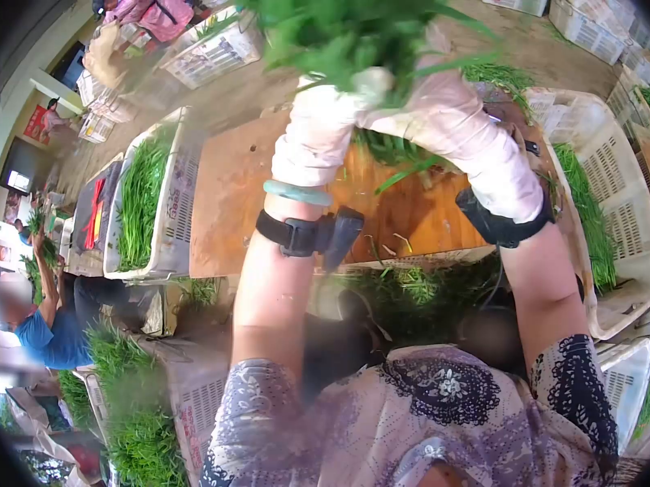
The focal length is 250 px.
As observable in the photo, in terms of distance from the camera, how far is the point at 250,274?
24.3 cm

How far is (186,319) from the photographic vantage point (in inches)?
37.14

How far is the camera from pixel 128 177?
78.9 centimetres

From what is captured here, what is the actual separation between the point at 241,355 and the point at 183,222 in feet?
2.387

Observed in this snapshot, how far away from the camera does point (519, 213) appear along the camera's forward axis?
163 millimetres

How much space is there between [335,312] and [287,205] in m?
0.600

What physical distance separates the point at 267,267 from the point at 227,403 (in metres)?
0.139

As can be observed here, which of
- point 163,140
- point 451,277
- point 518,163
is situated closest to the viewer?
point 518,163

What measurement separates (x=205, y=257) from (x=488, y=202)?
562mm

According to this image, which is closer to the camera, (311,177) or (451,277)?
(311,177)

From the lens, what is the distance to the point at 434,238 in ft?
1.336

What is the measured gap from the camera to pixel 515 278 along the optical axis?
8.24 inches

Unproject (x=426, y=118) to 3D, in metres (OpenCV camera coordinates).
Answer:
(0.074, -0.094, 0.158)

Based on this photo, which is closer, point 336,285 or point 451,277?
point 451,277

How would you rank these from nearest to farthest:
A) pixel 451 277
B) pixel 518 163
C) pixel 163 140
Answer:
pixel 518 163, pixel 451 277, pixel 163 140

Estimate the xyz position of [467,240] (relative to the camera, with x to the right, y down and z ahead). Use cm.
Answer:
(24.8, -0.5, 38.4)

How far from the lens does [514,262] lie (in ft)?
0.652

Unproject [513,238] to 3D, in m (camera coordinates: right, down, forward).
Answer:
(0.173, -0.004, 0.182)

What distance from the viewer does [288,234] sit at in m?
0.230

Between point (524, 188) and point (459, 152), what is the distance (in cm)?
6.6

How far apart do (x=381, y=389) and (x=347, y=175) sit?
1.244 ft

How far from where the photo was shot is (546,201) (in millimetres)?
152

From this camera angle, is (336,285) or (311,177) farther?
(336,285)
